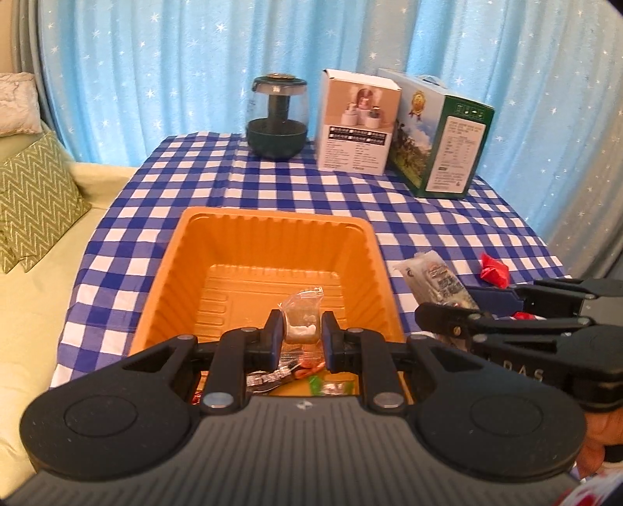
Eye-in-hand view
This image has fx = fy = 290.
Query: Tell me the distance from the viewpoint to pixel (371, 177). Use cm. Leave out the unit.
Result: 54.6
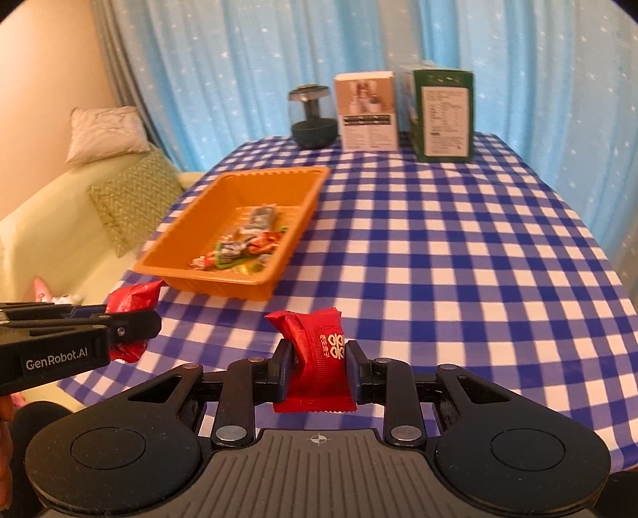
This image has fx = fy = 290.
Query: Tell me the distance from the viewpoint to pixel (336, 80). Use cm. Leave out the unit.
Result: 56.2
